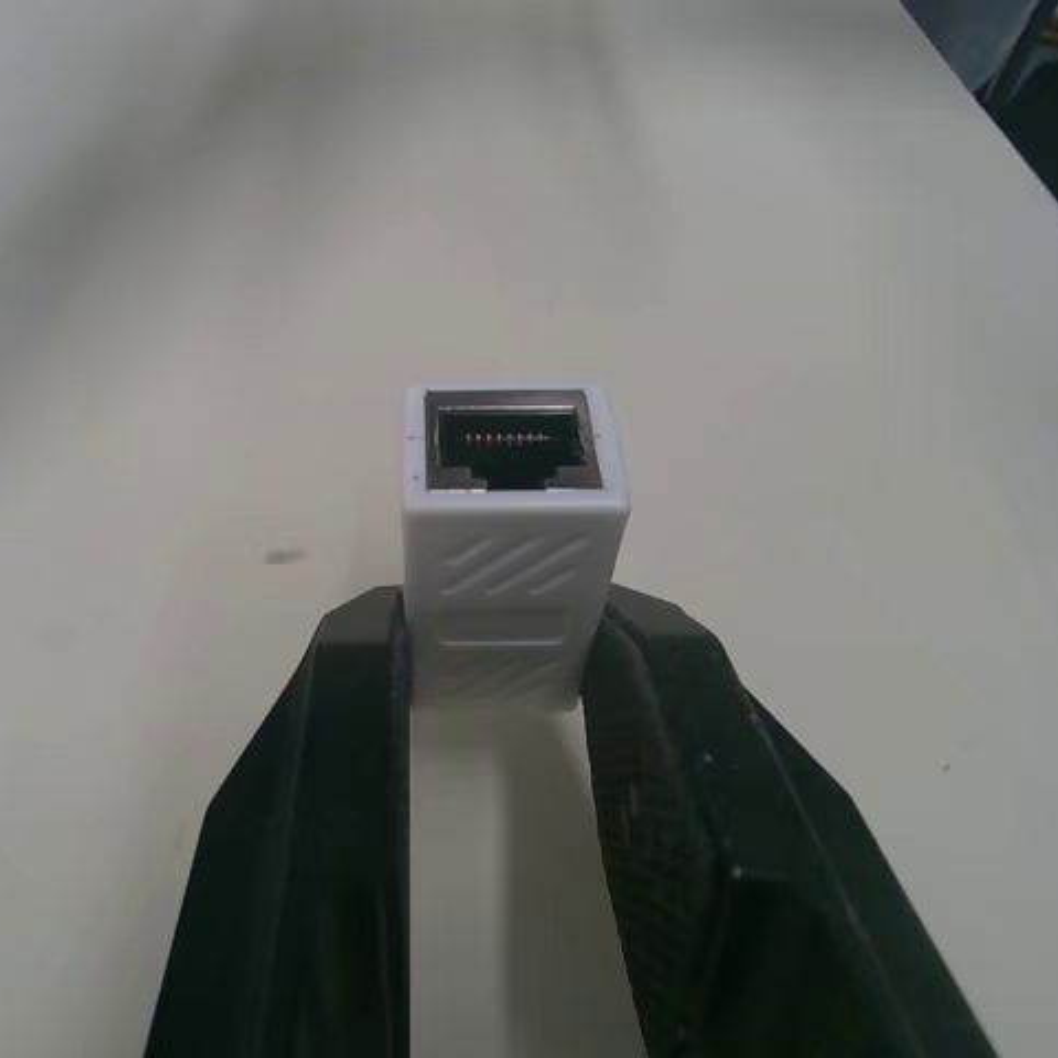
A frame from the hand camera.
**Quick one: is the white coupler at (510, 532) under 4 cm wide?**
yes

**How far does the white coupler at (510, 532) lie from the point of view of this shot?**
81 mm.

